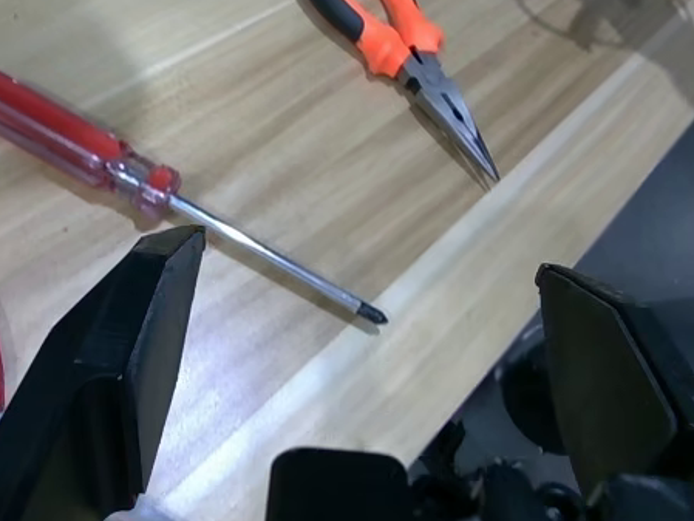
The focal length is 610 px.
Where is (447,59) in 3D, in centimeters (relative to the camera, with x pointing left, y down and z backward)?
(-5.2, -10.4, -31.2)

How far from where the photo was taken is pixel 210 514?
19.5 centimetres

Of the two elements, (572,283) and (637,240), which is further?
(637,240)

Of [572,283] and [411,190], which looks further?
[411,190]

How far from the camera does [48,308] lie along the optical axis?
0.21 meters

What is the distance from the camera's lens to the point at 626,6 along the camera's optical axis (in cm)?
36.6

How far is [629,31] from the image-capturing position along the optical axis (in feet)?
1.17

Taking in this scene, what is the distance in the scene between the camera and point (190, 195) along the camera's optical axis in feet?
0.80

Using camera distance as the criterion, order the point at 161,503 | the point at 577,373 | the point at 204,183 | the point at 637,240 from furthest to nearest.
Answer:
the point at 637,240
the point at 204,183
the point at 161,503
the point at 577,373

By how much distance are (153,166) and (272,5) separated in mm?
125

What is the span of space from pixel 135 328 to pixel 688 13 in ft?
1.37

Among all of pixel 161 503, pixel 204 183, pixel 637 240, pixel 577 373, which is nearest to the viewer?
pixel 577 373

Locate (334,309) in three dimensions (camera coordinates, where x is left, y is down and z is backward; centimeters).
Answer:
(0.5, 1.9, -23.7)

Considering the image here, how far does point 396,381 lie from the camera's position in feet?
0.76

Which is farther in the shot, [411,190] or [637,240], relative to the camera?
[637,240]

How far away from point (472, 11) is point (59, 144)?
23.1 cm

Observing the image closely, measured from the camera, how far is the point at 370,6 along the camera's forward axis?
0.31 metres

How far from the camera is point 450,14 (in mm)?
327

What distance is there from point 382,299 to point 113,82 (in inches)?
5.90

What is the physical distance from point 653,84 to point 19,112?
0.32 meters

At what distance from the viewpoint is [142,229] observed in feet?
0.76

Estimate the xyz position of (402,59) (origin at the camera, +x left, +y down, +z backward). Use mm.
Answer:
(-26, -95, -285)

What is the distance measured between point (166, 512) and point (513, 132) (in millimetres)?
228
